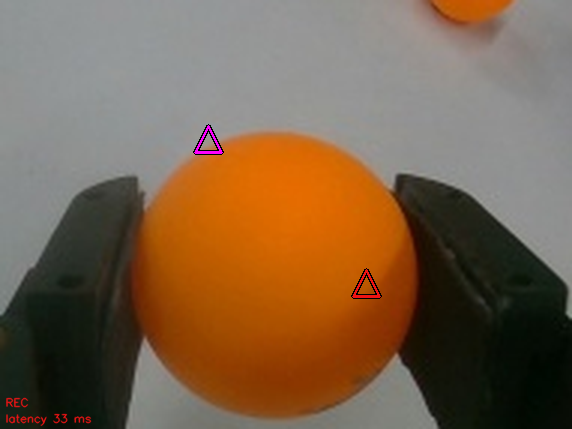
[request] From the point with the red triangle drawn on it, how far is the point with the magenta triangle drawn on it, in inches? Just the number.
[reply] 6.1
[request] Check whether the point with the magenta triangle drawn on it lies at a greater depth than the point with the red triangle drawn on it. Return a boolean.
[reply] True
